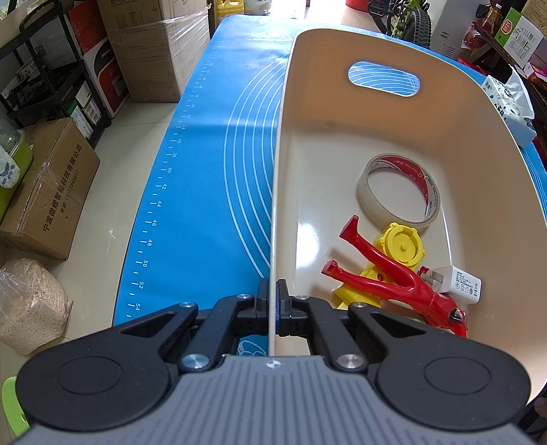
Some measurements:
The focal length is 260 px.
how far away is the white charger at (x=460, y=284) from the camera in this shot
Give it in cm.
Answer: 17.1 centimeters
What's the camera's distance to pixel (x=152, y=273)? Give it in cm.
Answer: 20.7 centimeters
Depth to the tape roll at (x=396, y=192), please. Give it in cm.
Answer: 25.3 centimeters
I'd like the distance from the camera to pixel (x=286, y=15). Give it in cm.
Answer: 133.5 centimeters
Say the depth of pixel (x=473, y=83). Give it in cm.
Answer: 18.3 centimeters
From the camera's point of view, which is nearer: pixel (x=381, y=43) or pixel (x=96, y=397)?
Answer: pixel (x=96, y=397)
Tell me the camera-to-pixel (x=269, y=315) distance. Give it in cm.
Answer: 9.3 centimeters
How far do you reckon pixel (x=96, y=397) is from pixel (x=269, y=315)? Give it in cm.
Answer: 6.7 centimeters
